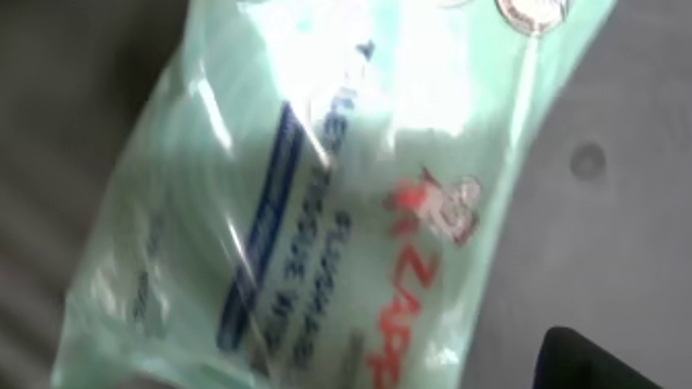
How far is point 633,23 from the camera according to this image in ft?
0.451

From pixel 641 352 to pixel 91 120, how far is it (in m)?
0.126

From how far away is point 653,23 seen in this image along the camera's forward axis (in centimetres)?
13.8

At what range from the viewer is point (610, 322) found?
6.01 inches

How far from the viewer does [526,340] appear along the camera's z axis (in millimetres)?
153

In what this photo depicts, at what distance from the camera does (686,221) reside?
148 millimetres

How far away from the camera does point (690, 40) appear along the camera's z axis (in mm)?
139

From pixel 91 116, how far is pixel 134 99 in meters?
0.010

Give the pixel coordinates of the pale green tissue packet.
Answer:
[369, 149]

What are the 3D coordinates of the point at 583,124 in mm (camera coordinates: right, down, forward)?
(47, -15, 142)

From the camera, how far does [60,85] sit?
131 millimetres

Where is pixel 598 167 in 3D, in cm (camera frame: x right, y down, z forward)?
(5.0, -0.6, 14.5)

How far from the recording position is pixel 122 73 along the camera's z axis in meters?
0.132

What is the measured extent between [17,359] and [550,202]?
0.402 feet
